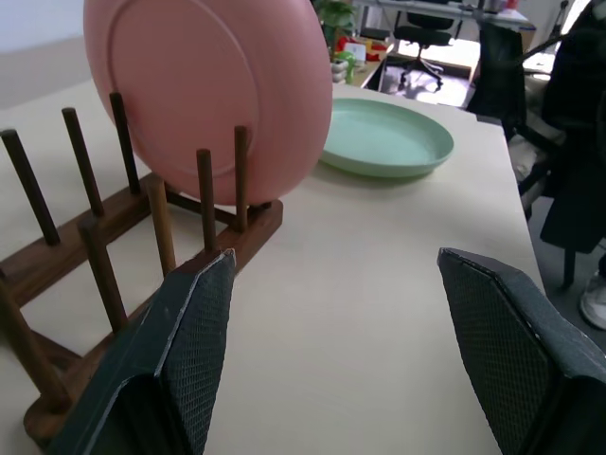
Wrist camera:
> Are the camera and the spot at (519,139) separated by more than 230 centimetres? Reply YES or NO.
NO.
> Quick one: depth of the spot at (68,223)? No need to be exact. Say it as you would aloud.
Twenty-six centimetres.
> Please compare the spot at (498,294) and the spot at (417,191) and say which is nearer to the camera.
The spot at (498,294).
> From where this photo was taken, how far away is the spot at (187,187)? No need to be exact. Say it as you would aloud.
Twenty-eight centimetres.
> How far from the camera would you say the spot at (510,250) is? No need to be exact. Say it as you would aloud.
Thirty-one centimetres.
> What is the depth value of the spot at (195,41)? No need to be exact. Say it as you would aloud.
Twenty-one centimetres.
